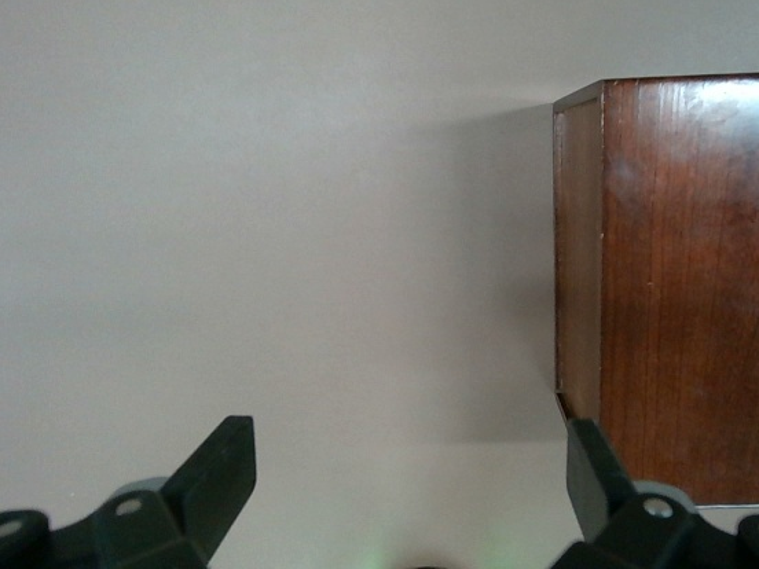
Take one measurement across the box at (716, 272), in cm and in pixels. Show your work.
True size ≈ 33.6 cm
Endpoints: (716, 77), (716, 502)
Apparent size = 502 − 77 = 425 px
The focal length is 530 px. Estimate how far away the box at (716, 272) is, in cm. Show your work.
Depth = focal length × true size / apparent size = 530 × 33.6 / 425 = 41.9 cm
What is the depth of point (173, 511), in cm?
11.4
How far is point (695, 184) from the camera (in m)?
0.389
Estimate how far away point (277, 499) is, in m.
0.687
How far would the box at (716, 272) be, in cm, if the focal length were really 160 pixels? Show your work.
Depth = focal length × true size / apparent size = 160 × 33.6 / 425 = 12.6 cm
